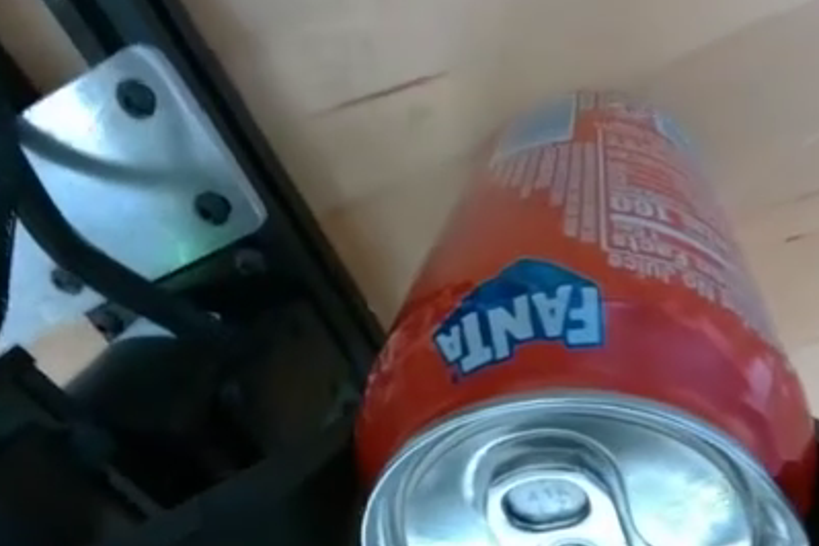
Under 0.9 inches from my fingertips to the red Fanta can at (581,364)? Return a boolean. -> False
